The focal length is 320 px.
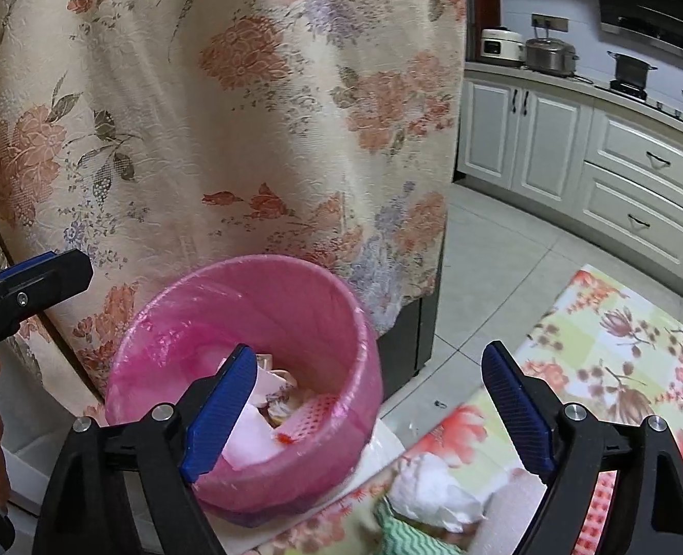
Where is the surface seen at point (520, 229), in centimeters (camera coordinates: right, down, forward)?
(92.4, -24.5, 144.6)

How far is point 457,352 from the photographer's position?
98.6 cm

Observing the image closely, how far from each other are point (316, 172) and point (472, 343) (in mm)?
901

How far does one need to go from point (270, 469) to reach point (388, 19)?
45.6 centimetres

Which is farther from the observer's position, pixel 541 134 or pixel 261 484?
pixel 541 134

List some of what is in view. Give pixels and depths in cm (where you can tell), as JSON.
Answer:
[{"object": "green zigzag wrapper", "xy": [414, 547]}, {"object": "white crumpled tissue", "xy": [435, 488], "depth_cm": 16.7}, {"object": "flowered tablecloth", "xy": [651, 388]}]

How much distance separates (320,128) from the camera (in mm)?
295

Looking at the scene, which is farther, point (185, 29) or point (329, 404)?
point (329, 404)

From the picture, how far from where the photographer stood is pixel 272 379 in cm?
38.1

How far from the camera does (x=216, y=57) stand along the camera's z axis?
21.8 centimetres

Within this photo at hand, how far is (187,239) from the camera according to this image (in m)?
0.310

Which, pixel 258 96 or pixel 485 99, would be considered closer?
pixel 258 96

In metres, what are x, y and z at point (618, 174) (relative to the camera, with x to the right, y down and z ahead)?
(1.254, -0.461, 0.974)

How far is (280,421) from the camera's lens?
14.93 inches

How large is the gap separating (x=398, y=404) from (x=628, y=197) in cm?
137.1

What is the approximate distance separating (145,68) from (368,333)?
0.304m

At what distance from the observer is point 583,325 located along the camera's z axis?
0.285 m

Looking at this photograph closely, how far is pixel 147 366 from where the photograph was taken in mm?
264
